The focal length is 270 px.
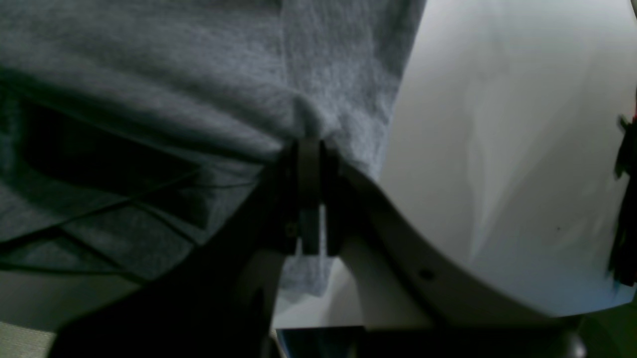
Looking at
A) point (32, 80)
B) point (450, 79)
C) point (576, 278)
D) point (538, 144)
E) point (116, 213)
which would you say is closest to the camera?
point (32, 80)

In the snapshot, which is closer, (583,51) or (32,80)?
(32,80)

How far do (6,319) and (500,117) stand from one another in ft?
1.30

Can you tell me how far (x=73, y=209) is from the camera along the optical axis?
0.14 m

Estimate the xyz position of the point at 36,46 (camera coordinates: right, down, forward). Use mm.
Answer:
(-115, -54, 108)

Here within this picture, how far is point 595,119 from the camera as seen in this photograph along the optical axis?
36.2 centimetres

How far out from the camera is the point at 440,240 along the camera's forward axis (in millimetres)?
270

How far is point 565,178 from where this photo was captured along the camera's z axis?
0.35 metres

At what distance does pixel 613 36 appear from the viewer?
0.35 m

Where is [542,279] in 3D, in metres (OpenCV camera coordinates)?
(0.306, 0.138, 0.371)

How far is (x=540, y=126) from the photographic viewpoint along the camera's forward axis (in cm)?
31.2

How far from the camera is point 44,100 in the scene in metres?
0.11

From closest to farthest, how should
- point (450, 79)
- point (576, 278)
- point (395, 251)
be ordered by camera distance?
1. point (395, 251)
2. point (450, 79)
3. point (576, 278)

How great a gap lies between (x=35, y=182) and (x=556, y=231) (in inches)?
20.43

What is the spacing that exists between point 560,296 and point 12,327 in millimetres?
588

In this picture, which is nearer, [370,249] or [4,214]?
[370,249]

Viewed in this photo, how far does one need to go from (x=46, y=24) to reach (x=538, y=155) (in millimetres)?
427

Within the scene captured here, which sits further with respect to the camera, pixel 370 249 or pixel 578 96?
pixel 578 96

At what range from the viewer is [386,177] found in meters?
0.23

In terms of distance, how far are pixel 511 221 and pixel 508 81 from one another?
158 mm

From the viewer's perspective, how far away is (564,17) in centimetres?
30.0

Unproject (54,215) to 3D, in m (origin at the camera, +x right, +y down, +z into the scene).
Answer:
(-0.130, 0.018, 0.132)

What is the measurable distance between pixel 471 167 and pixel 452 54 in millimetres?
109
